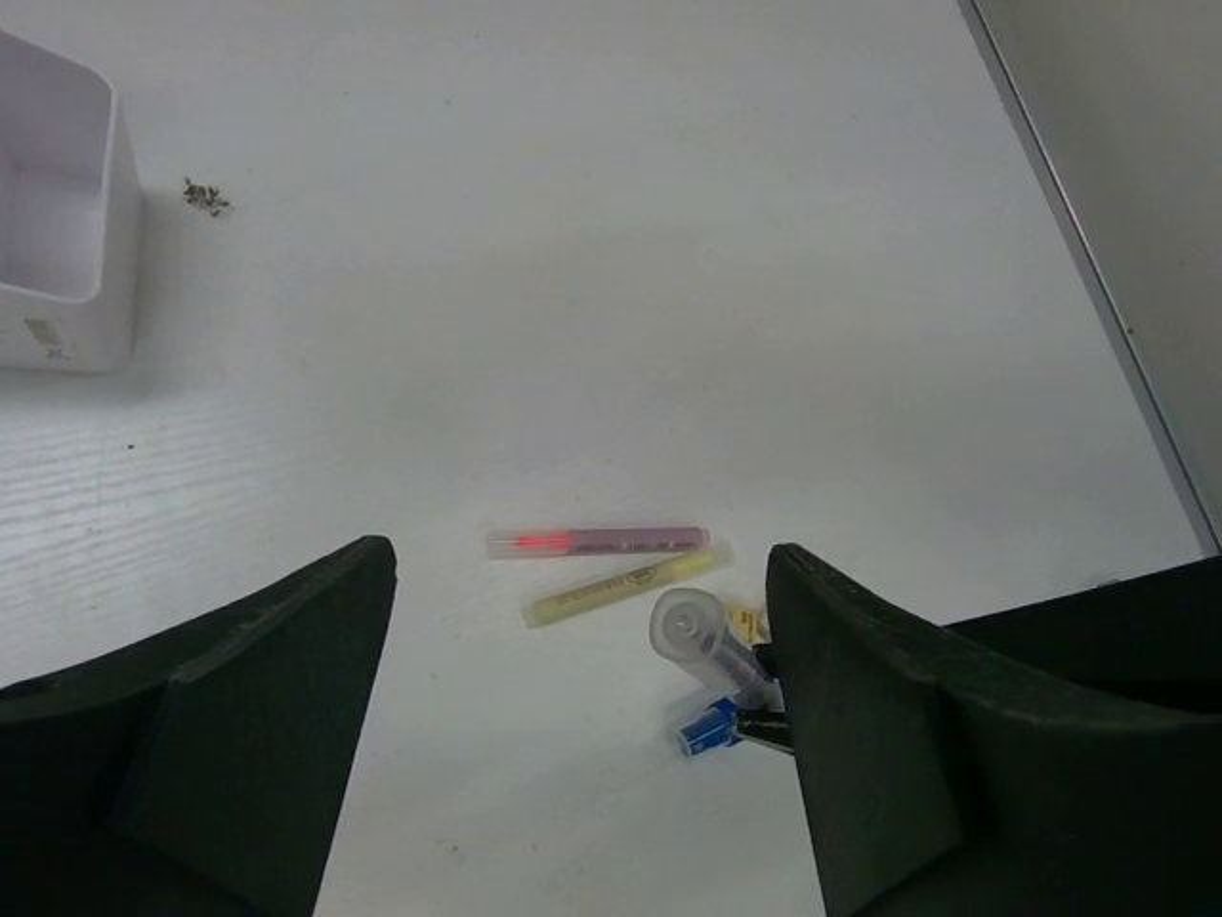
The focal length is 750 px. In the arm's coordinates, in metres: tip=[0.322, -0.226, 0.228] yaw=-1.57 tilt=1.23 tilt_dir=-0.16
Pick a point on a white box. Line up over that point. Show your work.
White box: at (58, 213)
Spot straight below the gripper: (398, 641)
Offset right in the picture ≈ -0.159 m
Offset up in the picture ≈ 0.170 m
Picture right, in the arm's axes = (cos(yaw), sin(yaw)) = (cos(-1.57), sin(-1.57)) = (0.001, -1.000)
Picture up, in the arm's axes = (-sin(yaw), cos(yaw)) = (1.000, 0.001)
Move = offset right * picture right + offset up * picture up = -0.159 * (0.001, -1.000) + 0.170 * (1.000, 0.001) = (0.170, 0.159) m
Goal = tip + move = (0.322, -0.226) + (0.170, 0.159) = (0.492, -0.067) m
Length of the move = sqrt(0.170^2 + 0.159^2) = 0.233 m
Lined up already (within 0.02 m)? 0.233 >= 0.02, so no
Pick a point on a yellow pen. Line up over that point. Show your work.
Yellow pen: at (621, 591)
Spot straight below the gripper: (398, 641)
Offset right in the picture ≈ 0.105 m
Offset up in the picture ≈ 0.028 m
Picture right, in the arm's axes = (cos(yaw), sin(yaw)) = (cos(-1.57), sin(-1.57)) = (0.001, -1.000)
Picture up, in the arm's axes = (-sin(yaw), cos(yaw)) = (1.000, 0.001)
Move = offset right * picture right + offset up * picture up = 0.105 * (0.001, -1.000) + 0.028 * (1.000, 0.001) = (0.028, -0.105) m
Goal = tip + move = (0.322, -0.226) + (0.028, -0.105) = (0.350, -0.331) m
Length of the move = sqrt(0.028^2 + (-0.105)^2) = 0.109 m
Lined up already (within 0.02 m)? 0.109 >= 0.02, so no
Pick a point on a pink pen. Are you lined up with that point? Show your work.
Pink pen: at (596, 545)
Spot straight below the gripper: (398, 641)
Offset right in the picture ≈ 0.091 m
Offset up in the picture ≈ 0.050 m
Picture right, in the arm's axes = (cos(yaw), sin(yaw)) = (cos(-1.57), sin(-1.57)) = (0.001, -1.000)
Picture up, in the arm's axes = (-sin(yaw), cos(yaw)) = (1.000, 0.001)
Move = offset right * picture right + offset up * picture up = 0.091 * (0.001, -1.000) + 0.050 * (1.000, 0.001) = (0.050, -0.091) m
Goal = tip + move = (0.322, -0.226) + (0.050, -0.091) = (0.372, -0.317) m
Length of the move = sqrt(0.050^2 + (-0.091)^2) = 0.104 m
Lined up (within 0.02 m)? 0.104 >= 0.02, so no
